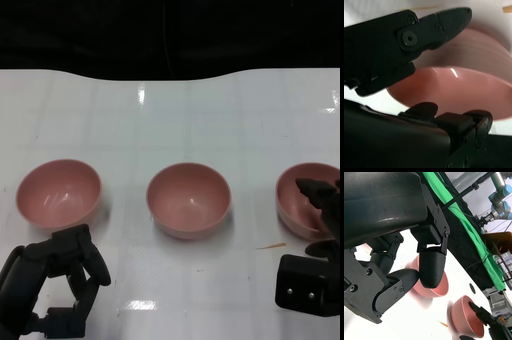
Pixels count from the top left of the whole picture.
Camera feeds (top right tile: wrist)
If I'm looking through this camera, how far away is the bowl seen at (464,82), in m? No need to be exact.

0.24

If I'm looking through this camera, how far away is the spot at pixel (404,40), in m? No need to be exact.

0.09

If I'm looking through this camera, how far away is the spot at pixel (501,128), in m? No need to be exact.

0.44

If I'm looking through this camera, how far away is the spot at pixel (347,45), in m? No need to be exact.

0.08

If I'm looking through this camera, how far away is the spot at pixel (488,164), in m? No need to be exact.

0.69

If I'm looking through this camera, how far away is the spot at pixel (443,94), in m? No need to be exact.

0.24

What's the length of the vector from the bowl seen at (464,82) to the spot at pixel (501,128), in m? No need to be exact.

0.26

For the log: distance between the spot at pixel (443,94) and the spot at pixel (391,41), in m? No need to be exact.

0.16

